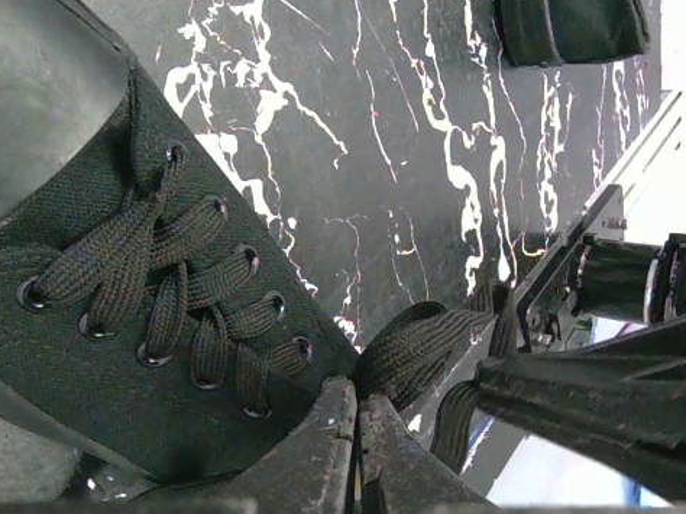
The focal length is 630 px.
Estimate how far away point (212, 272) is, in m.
0.162
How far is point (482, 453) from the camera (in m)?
0.431
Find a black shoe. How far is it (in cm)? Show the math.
Location: (569, 0)
Edge pixels: (500, 13), (644, 13)
Size in the image = 644 - 500 = 144 px
Real size ≈ 7.6 cm
Distance = focal length * real size / size in the image = 630 * 7.6 / 144 = 33.2 cm
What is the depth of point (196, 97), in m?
0.208
